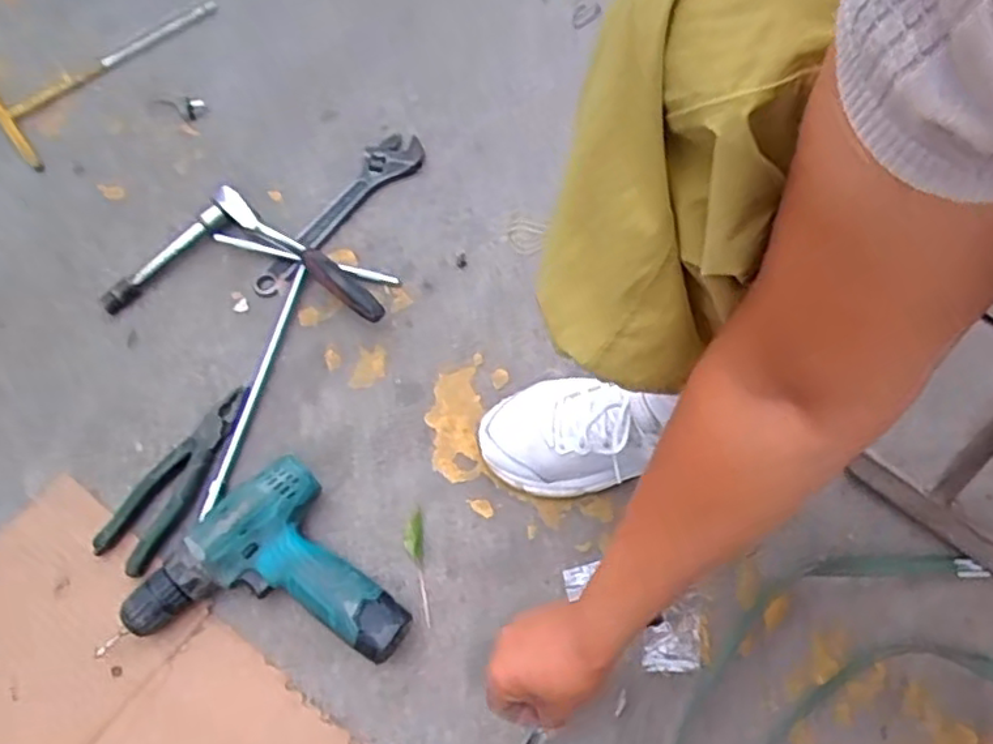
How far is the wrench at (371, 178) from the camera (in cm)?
84.3
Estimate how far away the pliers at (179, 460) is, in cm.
71.1
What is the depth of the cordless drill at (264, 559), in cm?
64.3
